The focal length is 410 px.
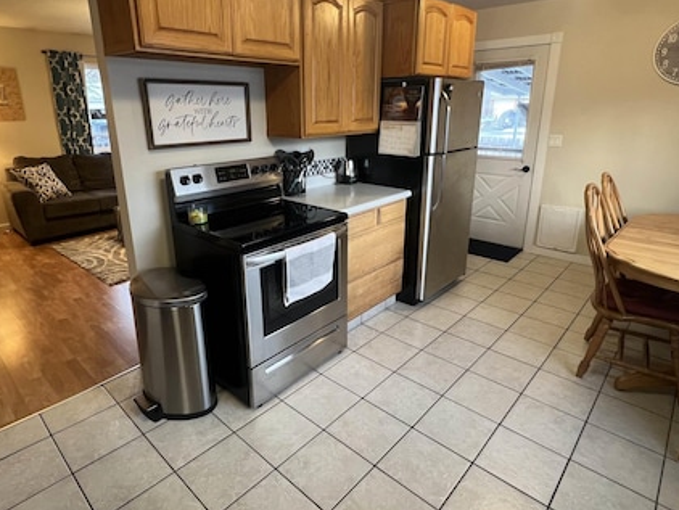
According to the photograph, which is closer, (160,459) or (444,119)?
(160,459)

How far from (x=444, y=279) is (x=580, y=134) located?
6.17 feet

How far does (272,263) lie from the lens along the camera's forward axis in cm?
188

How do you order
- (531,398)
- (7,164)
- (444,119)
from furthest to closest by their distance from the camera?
(7,164) → (444,119) → (531,398)

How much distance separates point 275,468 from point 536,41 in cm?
399

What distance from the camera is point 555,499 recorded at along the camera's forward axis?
1.67 metres

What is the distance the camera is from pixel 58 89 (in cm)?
481

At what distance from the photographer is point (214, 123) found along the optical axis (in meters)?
2.24

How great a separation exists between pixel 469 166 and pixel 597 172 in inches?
54.9

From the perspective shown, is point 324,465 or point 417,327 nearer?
point 324,465

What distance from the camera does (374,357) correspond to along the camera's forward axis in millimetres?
2509

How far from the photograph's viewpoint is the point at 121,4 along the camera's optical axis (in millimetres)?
1534

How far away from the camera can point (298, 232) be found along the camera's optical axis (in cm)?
196

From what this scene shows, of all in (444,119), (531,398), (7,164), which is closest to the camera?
(531,398)

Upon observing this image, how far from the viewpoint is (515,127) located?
13.2 feet

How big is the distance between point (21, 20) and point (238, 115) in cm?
365

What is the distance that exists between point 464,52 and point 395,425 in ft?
8.53

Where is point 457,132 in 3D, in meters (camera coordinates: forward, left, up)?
(2.84, -0.82, 0.87)

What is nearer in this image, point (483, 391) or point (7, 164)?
point (483, 391)

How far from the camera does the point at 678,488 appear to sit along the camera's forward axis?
173 centimetres

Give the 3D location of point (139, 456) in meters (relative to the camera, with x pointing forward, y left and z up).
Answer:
(1.80, 0.87, -0.86)

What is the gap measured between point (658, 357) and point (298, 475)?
227 centimetres

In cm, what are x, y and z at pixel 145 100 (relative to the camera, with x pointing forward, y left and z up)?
(192, 96, 77)
